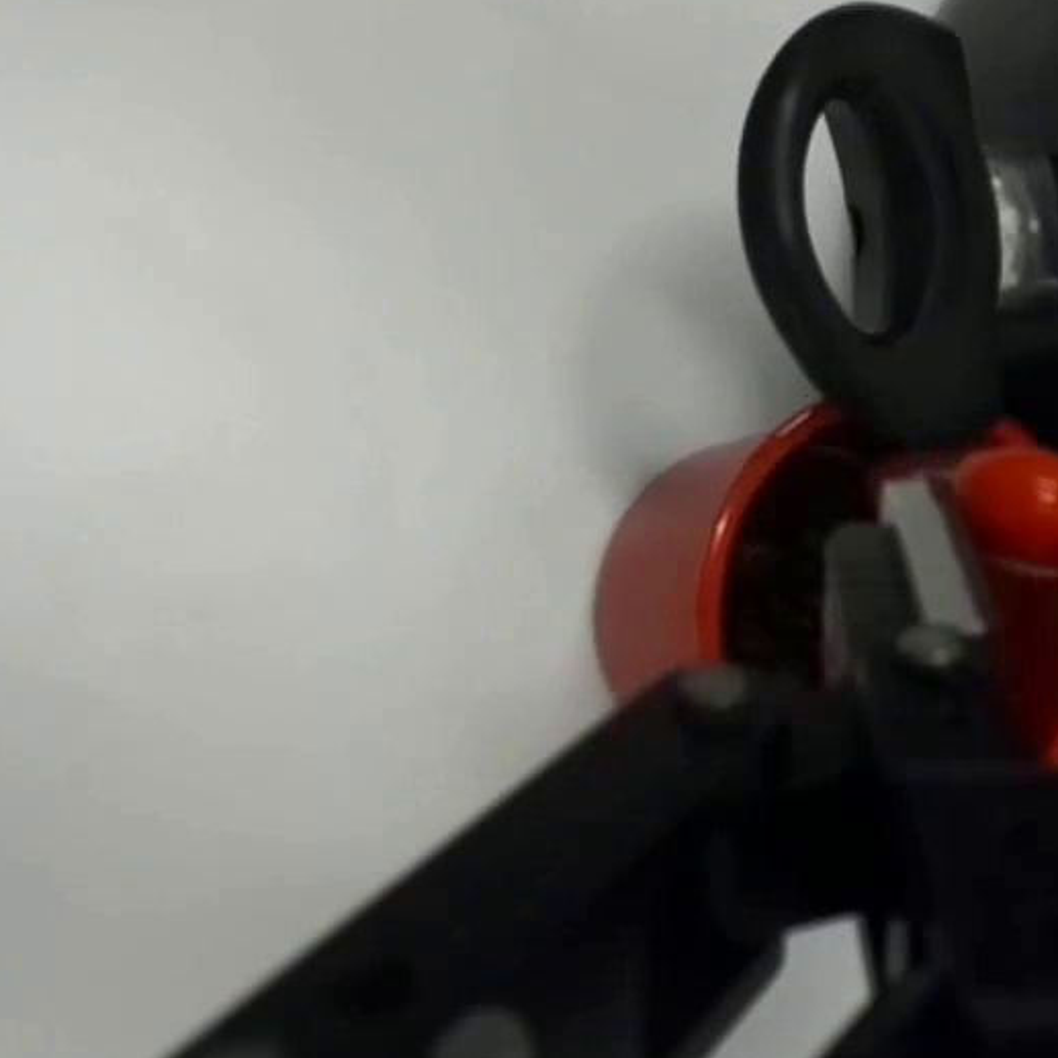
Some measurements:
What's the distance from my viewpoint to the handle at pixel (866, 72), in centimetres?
around 26.5 cm
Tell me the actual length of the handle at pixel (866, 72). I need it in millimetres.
around 76 mm
